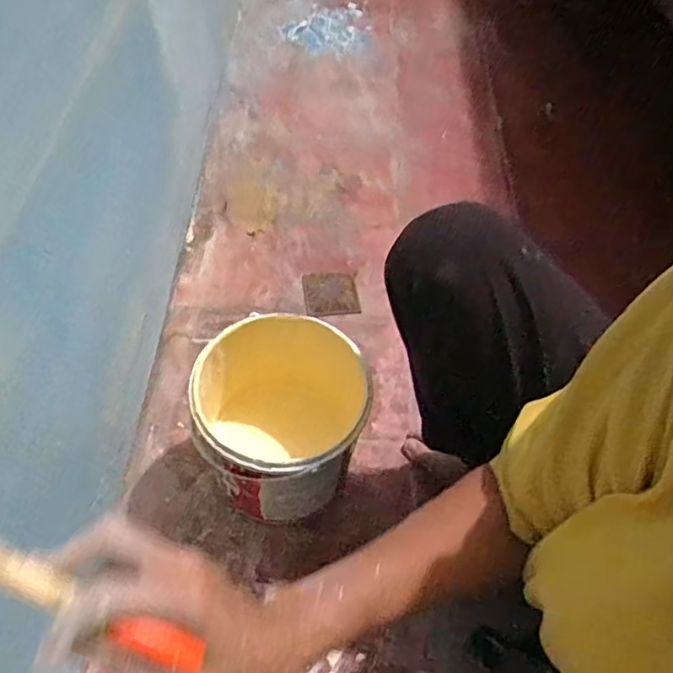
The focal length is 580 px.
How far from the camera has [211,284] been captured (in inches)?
34.49

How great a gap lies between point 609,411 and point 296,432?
481mm

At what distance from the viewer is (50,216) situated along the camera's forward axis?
470mm

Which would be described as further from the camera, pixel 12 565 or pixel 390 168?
pixel 390 168

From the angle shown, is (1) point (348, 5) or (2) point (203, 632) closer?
(2) point (203, 632)

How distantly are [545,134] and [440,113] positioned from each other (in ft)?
0.795

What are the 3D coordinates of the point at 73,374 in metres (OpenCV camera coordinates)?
(-0.249, 0.036, 0.536)

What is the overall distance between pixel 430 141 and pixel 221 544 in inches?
34.03

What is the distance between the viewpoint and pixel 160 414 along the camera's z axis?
747mm

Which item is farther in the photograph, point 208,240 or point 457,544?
point 208,240

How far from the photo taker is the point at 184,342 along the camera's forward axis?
0.814m

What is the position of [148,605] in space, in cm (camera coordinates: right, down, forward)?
(-9.4, 13.4, 28.2)

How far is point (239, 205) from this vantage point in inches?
39.55

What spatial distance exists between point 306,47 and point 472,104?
1.230ft

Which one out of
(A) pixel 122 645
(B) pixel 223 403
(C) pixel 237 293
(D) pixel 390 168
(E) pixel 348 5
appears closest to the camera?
(A) pixel 122 645

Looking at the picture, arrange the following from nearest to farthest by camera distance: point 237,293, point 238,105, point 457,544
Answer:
point 457,544 → point 237,293 → point 238,105

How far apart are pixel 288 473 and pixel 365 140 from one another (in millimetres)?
805

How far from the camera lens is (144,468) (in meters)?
0.701

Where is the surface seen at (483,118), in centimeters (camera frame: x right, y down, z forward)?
(28.3, -42.2, 114.5)

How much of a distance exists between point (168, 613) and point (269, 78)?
113.9 centimetres

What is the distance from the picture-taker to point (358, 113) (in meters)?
1.184

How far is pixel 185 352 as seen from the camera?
80.8 centimetres

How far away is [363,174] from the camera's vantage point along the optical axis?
1057 millimetres
